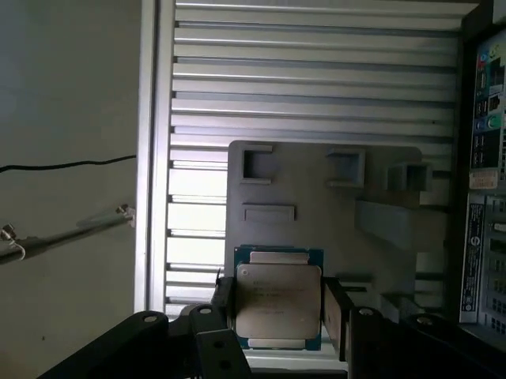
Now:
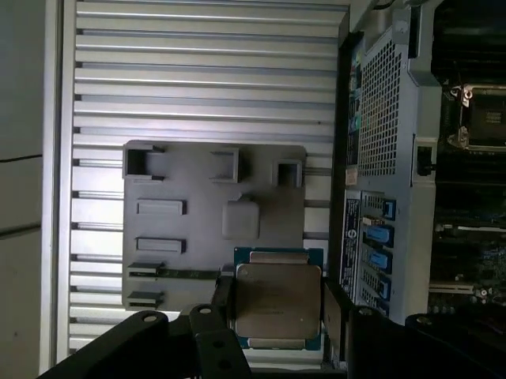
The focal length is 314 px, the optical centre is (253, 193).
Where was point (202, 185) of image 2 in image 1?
[312, 189]
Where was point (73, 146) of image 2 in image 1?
[170, 147]
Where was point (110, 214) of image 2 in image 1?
[210, 220]
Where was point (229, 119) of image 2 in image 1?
[340, 118]
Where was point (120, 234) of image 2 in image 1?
[222, 241]
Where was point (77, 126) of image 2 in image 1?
[173, 126]
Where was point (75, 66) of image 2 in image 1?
[173, 62]
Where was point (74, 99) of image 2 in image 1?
[171, 97]
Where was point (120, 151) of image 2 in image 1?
[221, 153]
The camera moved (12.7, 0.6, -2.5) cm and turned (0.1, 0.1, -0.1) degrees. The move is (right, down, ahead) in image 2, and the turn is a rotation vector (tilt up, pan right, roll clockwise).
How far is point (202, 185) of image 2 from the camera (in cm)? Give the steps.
Match in image 1: (312, 189)
Lens distortion: small
Without the rotation = (312, 189) rotated by (-0.1, -0.1, 0.1) degrees = (311, 190)
Shift in x = 311 - 202 = 109 px
Pixels from centre = 311 - 253 = 58 px
Depth = (focal length * move right - pixels from centre * move ahead) / shift = (314 * 12.7 - 58 * (-2.5)) / 109 = (3987.8 - (-145)) / 109 = 4132.8 / 109 = 37.9 cm
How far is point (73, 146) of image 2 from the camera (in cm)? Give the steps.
Match in image 1: (170, 147)
Lens distortion: small
Without the rotation = (170, 147) rotated by (-0.1, -0.1, 0.1) degrees = (170, 147)
Shift in x = 170 - 73 = 97 px
Pixels from centre = 170 - 253 = -83 px
Depth = (focal length * move right - pixels from centre * move ahead) / shift = (314 * 12.7 - (-83) * (-2.5)) / 97 = (3987.8 - 207.5) / 97 = 3780.3 / 97 = 39.0 cm
